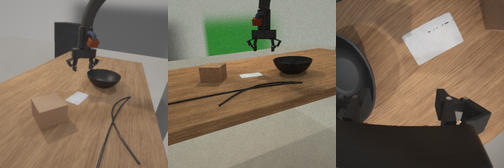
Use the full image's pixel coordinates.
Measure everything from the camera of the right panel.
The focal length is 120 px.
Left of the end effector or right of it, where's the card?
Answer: Right
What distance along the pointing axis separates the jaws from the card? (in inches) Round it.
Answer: 4 inches
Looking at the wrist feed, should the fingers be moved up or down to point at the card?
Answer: Up
